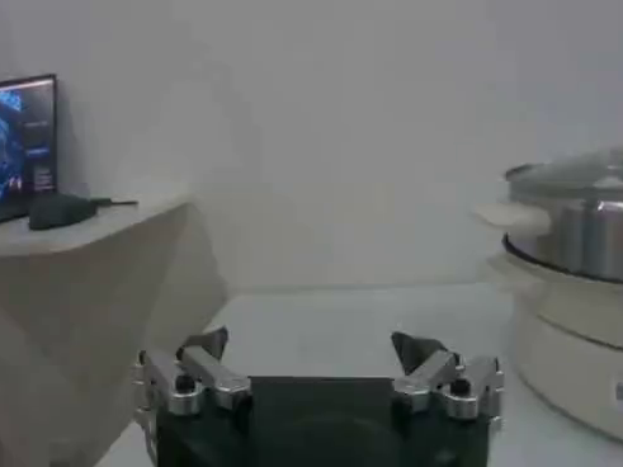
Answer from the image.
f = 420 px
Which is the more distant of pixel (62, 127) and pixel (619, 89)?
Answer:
Pixel (62, 127).
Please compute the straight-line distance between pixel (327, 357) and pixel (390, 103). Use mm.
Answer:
About 428 millimeters.
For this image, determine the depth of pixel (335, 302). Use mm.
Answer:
About 726 millimeters.
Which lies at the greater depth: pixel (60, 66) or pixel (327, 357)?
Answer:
Pixel (60, 66).
